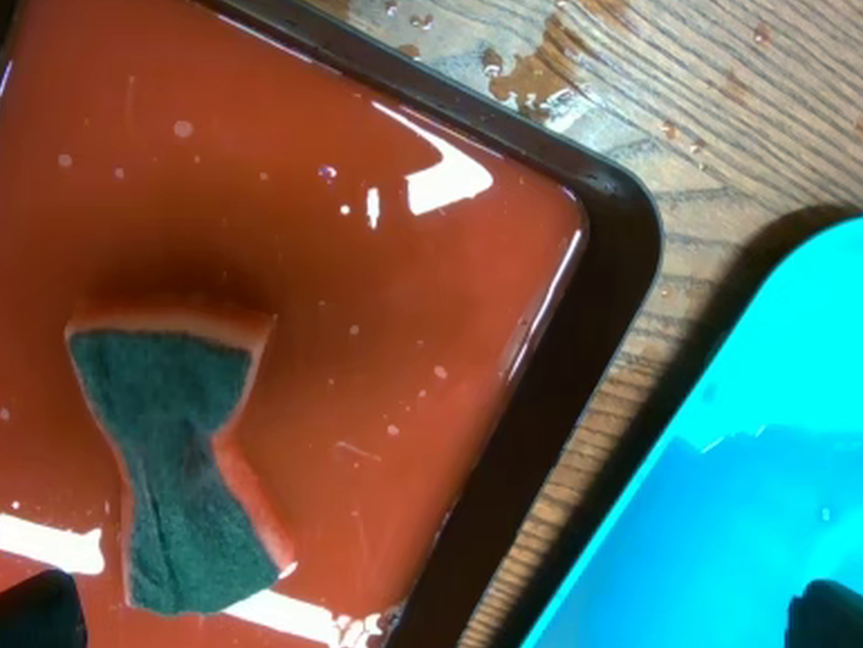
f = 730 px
Question: Which way must you shift to be aligned with the sponge at (162,355): left or right?
1: left
2: right
Answer: 1

Question: What's the distance from my viewpoint to the sponge at (162,355)?
1: 0.19 m
2: 0.34 m
3: 0.59 m
4: 1.04 m
Answer: 1

